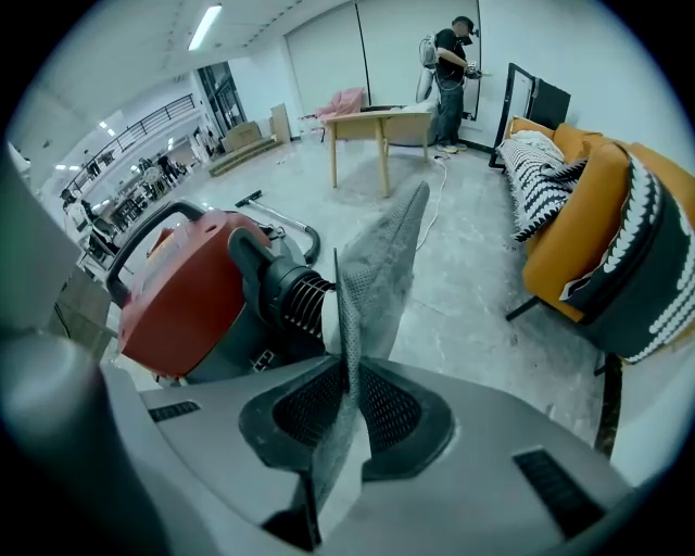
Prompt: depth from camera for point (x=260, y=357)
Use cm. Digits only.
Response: 14.2

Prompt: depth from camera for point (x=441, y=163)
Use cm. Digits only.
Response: 119.9

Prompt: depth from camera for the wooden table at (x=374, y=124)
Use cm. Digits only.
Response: 62.8

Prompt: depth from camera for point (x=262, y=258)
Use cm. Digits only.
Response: 12.4

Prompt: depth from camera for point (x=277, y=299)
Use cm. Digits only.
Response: 11.7

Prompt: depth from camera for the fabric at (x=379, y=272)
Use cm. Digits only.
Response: 10.7

